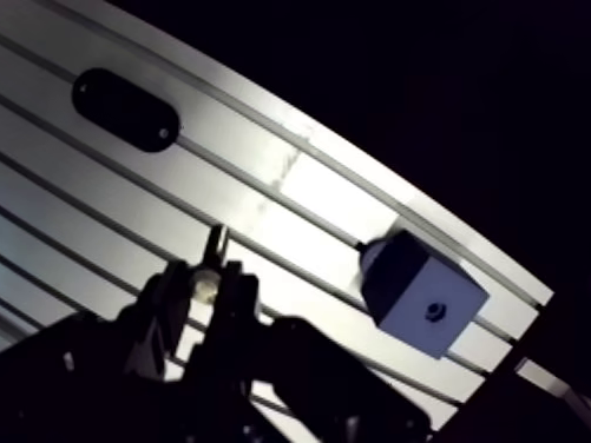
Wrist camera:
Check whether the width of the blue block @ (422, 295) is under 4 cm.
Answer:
No.
